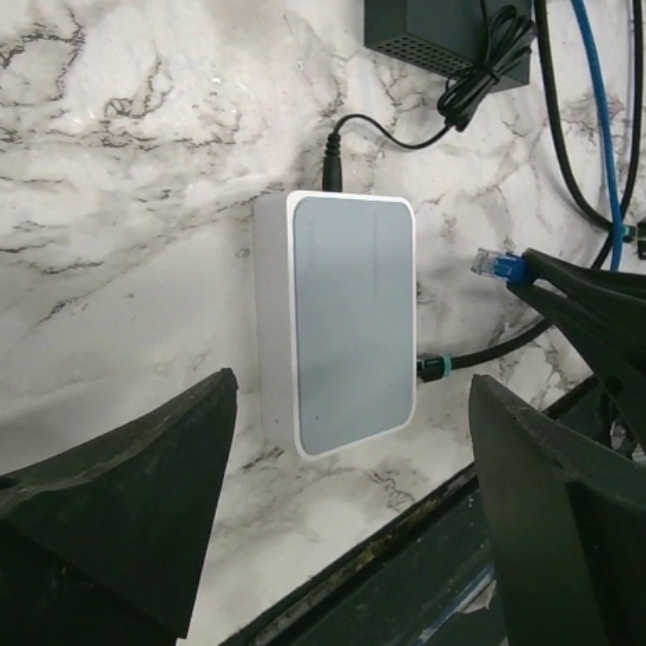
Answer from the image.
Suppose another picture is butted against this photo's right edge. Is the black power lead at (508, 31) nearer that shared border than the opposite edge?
yes
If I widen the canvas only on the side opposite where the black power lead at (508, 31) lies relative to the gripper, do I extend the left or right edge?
left
